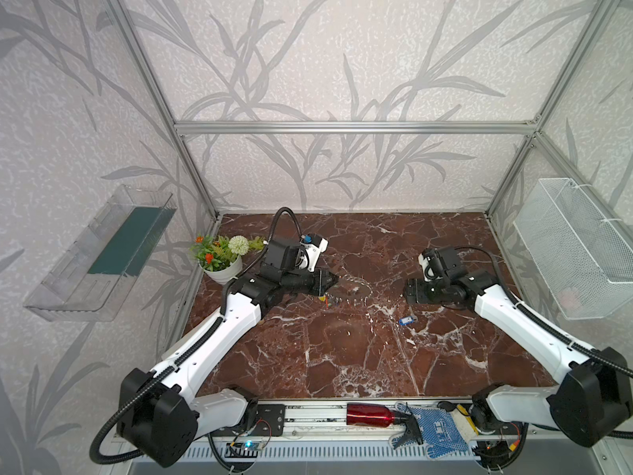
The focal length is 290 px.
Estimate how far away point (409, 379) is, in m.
0.820
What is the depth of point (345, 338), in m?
0.899
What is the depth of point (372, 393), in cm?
79.6
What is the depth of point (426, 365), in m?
0.846
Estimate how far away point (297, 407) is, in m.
0.783
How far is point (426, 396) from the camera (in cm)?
79.2
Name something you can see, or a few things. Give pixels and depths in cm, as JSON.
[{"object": "key with blue tag", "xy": [409, 320], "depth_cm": 92.6}]
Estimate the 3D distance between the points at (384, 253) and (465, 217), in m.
0.411
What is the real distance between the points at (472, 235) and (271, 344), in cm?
86.1
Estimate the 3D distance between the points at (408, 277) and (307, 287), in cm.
48.5
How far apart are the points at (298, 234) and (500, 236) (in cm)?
92.8
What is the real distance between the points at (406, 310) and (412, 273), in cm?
15.7
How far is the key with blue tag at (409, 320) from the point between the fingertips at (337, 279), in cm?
31.4
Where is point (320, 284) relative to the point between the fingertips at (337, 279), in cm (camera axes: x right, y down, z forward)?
-3.9, -0.3, -10.2
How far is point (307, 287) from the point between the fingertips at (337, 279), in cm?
11.8
